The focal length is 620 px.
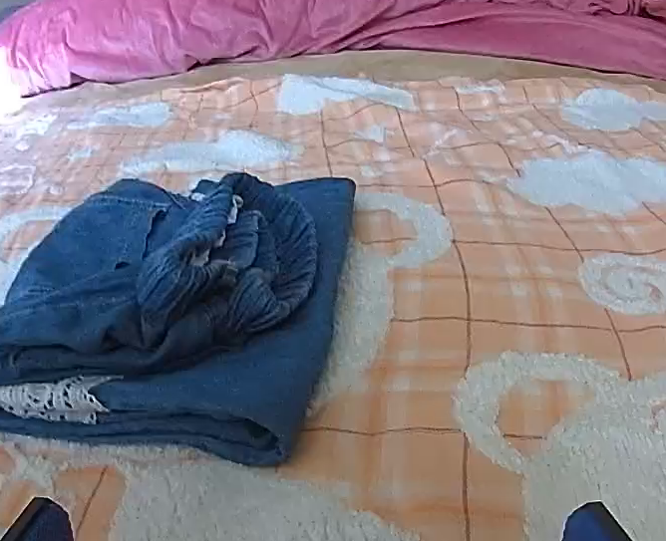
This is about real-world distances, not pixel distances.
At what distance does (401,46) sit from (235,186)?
61.8cm

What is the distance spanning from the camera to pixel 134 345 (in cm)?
26.5

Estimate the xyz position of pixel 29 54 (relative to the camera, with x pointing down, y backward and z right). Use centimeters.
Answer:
(-39.9, -94.9, -53.1)

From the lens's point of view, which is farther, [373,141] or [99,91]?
[99,91]

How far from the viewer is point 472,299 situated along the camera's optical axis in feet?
1.055

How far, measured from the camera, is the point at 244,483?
0.761 feet

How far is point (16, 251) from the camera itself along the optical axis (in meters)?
0.448

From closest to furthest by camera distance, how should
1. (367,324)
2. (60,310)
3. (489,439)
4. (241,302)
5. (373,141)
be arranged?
(489,439)
(60,310)
(241,302)
(367,324)
(373,141)

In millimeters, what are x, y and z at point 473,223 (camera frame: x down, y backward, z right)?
(-32, -394, 91)

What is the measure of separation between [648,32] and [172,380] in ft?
2.489

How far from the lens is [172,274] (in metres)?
0.258

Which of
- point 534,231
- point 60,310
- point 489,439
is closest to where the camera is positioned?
point 489,439

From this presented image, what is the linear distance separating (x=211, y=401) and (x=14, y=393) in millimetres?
101

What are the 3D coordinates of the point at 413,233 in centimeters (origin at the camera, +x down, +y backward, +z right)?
(-2.4, -38.9, 5.1)

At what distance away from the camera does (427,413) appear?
0.824ft

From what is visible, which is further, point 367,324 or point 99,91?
point 99,91

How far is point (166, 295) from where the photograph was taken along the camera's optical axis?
26.2cm

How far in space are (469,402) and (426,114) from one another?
0.366m

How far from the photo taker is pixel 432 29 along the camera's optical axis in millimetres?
832

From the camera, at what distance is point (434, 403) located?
256mm

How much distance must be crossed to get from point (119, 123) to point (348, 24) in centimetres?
38.4

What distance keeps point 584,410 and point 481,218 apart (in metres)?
0.185

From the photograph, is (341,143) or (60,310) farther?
(341,143)
